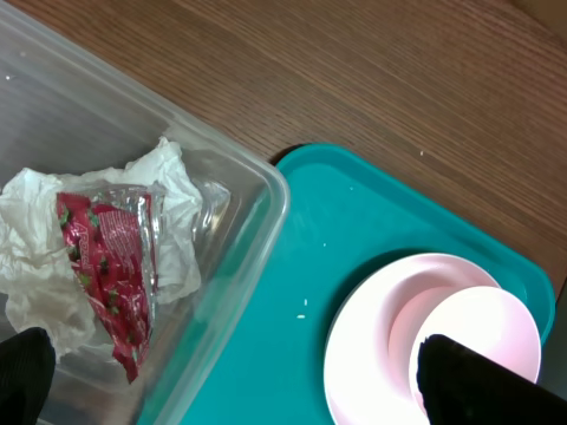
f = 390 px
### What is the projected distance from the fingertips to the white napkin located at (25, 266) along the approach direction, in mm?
Approximately 135 millimeters

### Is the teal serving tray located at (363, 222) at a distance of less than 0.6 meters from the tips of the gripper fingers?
Yep

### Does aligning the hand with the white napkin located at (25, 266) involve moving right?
Nope

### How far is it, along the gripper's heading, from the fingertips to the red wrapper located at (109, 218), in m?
Approximately 0.140 meters

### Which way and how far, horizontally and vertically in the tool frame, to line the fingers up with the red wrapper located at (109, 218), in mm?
79 millimeters left, 35 millimeters down

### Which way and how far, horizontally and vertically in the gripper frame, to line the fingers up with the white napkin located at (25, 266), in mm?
137 millimeters left, 67 millimeters down

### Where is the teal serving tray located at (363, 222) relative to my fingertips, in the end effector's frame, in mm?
108 millimeters right, 79 millimeters down, 222 millimeters forward

